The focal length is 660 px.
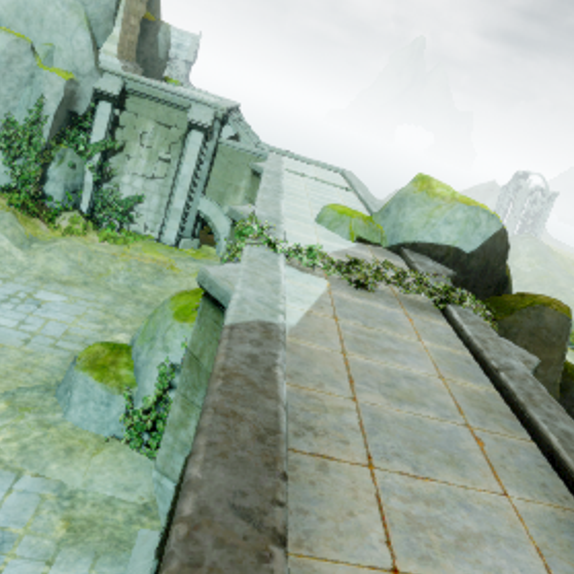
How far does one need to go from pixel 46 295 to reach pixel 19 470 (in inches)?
341

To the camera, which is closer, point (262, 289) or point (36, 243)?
point (262, 289)

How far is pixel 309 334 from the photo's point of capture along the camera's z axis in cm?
838

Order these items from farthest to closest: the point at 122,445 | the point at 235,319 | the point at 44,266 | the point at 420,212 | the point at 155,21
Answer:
the point at 155,21, the point at 44,266, the point at 420,212, the point at 122,445, the point at 235,319

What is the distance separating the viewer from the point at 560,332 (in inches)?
561

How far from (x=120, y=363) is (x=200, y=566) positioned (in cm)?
1078

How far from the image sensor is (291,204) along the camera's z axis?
18.0 m

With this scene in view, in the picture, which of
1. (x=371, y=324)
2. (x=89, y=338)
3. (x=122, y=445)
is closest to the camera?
(x=371, y=324)

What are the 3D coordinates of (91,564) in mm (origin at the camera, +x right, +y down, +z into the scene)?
(-2824, 4187, 10684)

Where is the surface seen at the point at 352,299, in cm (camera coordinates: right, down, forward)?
(112, 20, 1056)

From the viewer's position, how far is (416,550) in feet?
15.1

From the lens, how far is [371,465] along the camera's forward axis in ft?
18.4

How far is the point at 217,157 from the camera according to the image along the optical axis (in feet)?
91.9

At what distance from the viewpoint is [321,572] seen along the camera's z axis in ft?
13.7

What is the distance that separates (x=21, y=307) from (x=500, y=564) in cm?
1674

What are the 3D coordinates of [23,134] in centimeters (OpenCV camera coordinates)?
(-901, -541, 2530)

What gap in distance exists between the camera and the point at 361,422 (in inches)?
250

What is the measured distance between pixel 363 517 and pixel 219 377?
5.96 ft

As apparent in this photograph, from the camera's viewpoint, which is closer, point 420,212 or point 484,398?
point 484,398

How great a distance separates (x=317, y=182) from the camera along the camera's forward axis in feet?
82.8

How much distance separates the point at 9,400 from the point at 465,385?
975 centimetres

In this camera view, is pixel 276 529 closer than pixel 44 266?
Yes

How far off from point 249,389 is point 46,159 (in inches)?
895
